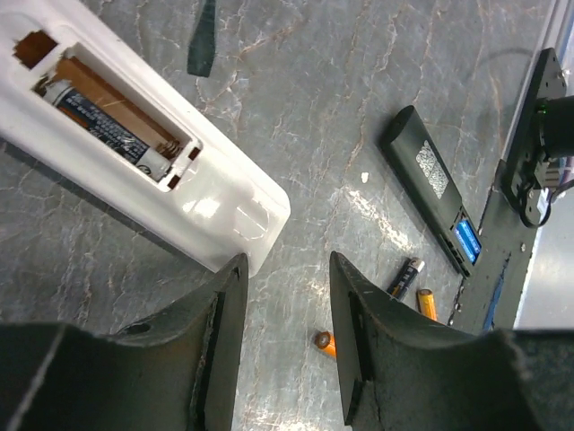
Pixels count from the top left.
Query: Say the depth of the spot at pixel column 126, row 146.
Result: 12.1cm.
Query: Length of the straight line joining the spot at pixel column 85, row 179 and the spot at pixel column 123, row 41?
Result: 5.2cm.
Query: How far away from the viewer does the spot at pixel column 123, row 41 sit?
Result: 12.6cm.
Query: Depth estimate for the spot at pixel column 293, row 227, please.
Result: 18.9cm.
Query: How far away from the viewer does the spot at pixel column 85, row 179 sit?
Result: 11.6cm.
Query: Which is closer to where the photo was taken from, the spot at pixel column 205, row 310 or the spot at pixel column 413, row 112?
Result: The spot at pixel column 205, row 310.
